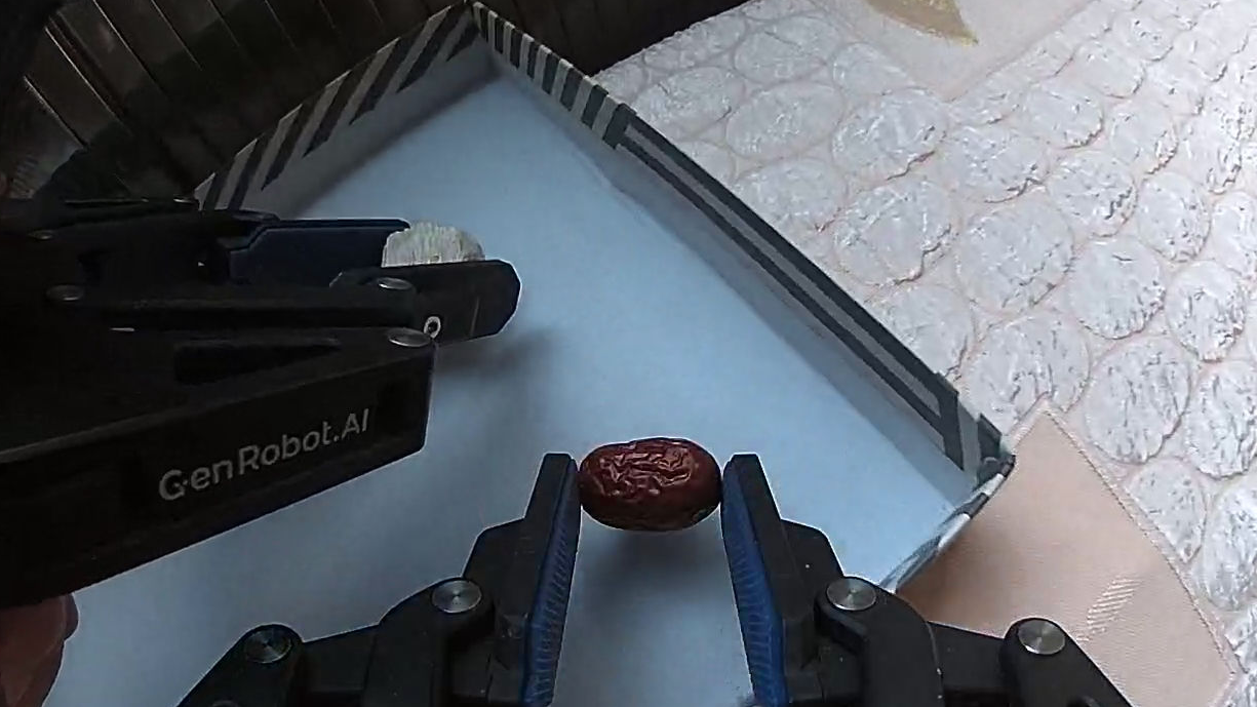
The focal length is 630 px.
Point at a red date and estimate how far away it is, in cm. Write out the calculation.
Position in the image: (646, 482)
Edges: (649, 438), (649, 529)
Apparent size = 529 - 438 = 91 px
Physical size ~ 1.8 cm
Depth = focal length * physical size / apparent size = 630 * 1.8 / 91 = 12.5 cm
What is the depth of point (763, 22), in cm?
22.6
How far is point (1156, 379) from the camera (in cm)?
13.1
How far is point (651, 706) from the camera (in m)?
0.12
